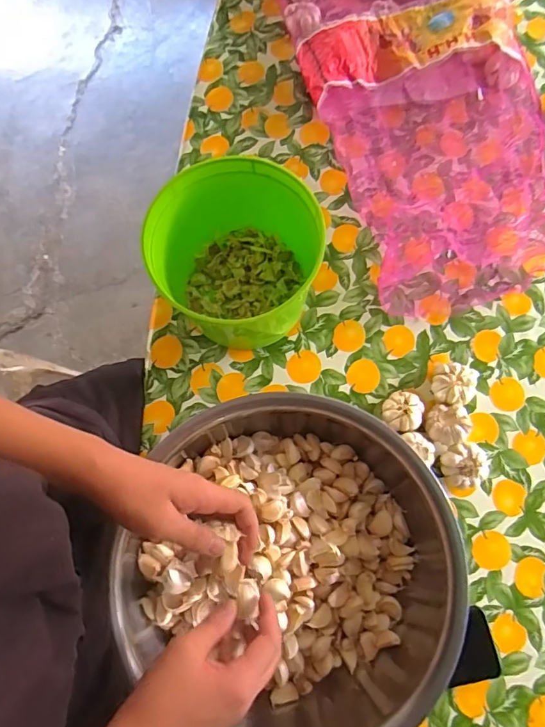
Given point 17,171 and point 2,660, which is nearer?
point 2,660

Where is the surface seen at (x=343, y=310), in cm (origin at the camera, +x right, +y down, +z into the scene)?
(10.4, -7.7, 70.3)

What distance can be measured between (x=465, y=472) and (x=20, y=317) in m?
1.36

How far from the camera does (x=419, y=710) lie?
45.6 cm

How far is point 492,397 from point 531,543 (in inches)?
7.66

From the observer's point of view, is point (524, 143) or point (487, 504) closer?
point (487, 504)

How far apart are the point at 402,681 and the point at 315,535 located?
18.4cm

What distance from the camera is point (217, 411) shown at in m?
0.55

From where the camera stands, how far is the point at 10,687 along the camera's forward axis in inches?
10.53

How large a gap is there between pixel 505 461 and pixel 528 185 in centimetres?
41.1

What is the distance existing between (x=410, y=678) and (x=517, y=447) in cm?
31.8

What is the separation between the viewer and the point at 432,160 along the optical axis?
763 millimetres

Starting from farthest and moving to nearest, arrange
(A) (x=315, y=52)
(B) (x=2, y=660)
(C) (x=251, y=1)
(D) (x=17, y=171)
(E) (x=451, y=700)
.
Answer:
(D) (x=17, y=171) > (C) (x=251, y=1) > (A) (x=315, y=52) > (E) (x=451, y=700) > (B) (x=2, y=660)

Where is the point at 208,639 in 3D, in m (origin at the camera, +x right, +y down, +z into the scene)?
(-0.053, 0.232, 0.401)

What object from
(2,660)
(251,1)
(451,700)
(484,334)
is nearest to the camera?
(2,660)

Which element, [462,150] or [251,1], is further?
[251,1]

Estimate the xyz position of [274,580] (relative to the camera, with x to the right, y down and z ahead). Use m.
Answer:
(0.003, 0.238, 0.523)

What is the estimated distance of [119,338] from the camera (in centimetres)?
143.4

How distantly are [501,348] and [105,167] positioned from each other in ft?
4.67

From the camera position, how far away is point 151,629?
541 millimetres

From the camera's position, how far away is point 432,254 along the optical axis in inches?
28.26

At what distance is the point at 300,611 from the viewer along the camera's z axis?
20.59 inches

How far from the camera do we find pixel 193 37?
1.75 m
